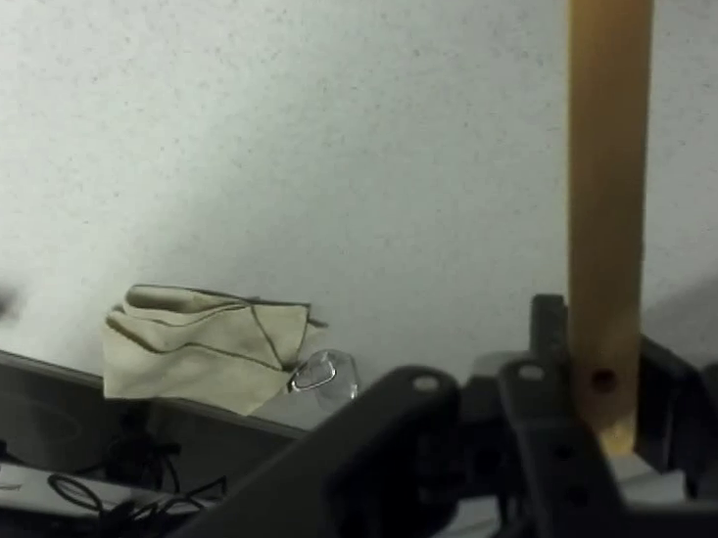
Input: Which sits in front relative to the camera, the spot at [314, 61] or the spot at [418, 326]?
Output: The spot at [314, 61] is closest.
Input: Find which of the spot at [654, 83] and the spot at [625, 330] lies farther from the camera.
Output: The spot at [654, 83] sits farther back.
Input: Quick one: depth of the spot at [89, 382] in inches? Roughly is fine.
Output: Approximately 28 in.
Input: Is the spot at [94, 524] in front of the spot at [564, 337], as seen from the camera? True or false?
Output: false
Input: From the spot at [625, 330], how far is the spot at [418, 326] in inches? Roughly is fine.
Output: Roughly 18 in.
